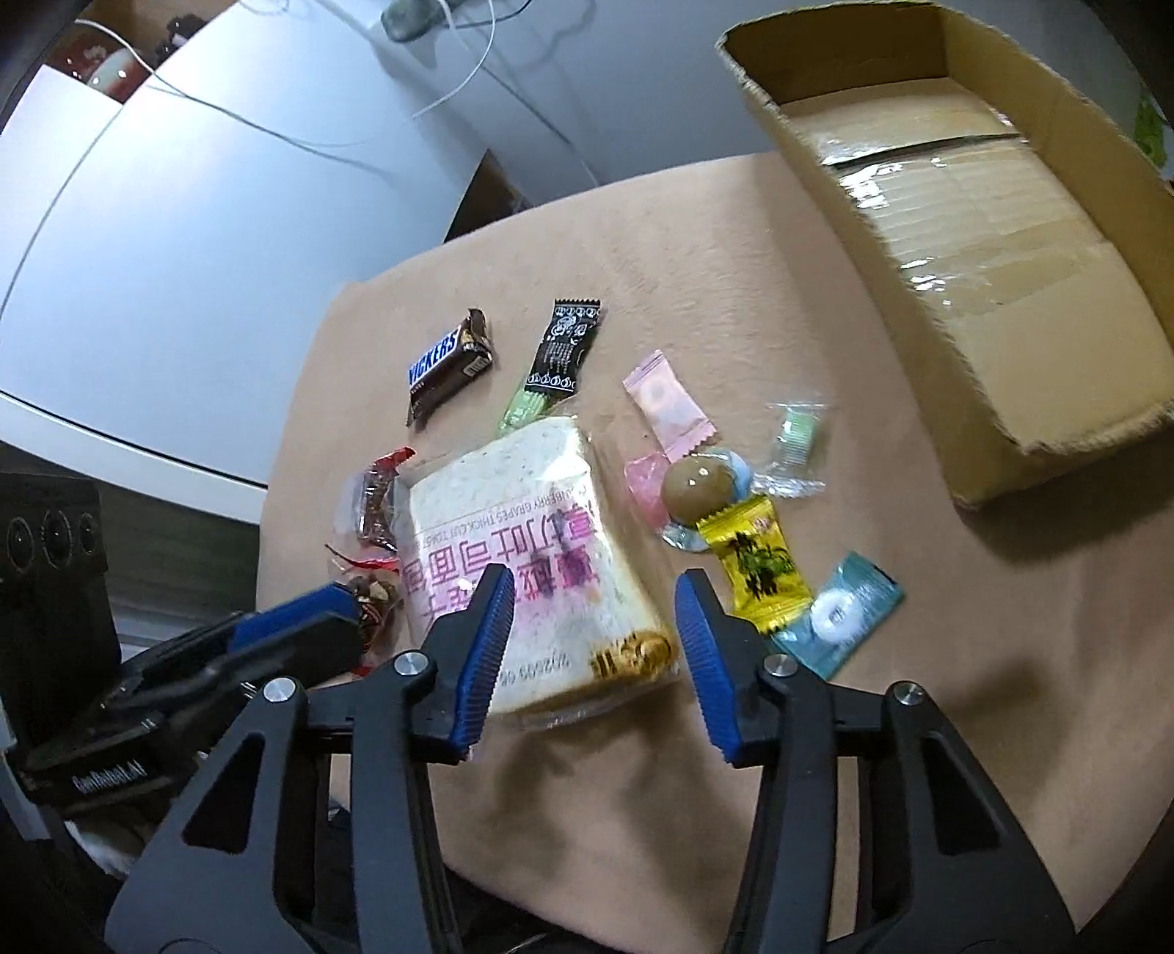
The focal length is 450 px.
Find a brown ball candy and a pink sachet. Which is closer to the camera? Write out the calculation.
Brown ball candy: at (698, 485), depth: about 15.8 cm
Pink sachet: at (674, 415), depth: about 17.9 cm
Comparison: 15.8 < 17.9
Answer: brown ball candy
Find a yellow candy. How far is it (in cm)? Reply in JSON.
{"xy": [743, 534], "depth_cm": 14.6}
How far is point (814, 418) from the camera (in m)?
0.150
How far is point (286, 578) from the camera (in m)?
0.321
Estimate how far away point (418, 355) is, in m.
0.289
